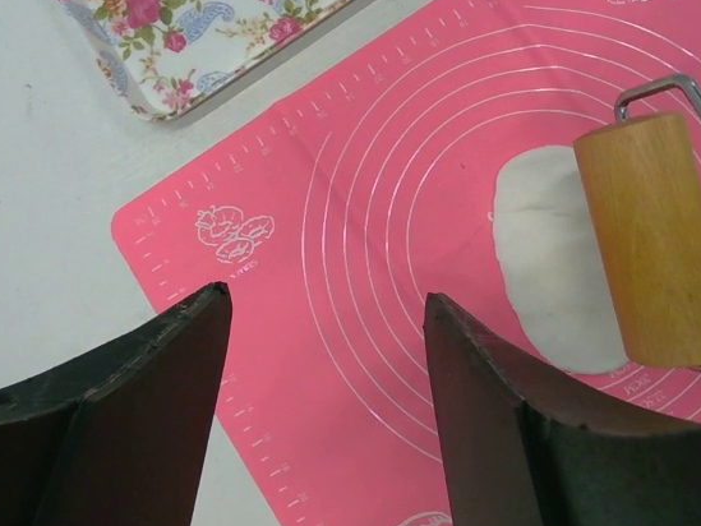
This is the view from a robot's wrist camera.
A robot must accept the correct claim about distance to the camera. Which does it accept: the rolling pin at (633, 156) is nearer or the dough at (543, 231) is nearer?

the rolling pin is nearer

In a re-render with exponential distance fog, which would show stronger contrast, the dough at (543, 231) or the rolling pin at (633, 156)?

the rolling pin

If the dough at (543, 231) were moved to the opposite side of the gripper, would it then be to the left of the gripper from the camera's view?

yes

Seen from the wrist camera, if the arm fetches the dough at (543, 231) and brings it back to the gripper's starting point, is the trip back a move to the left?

yes

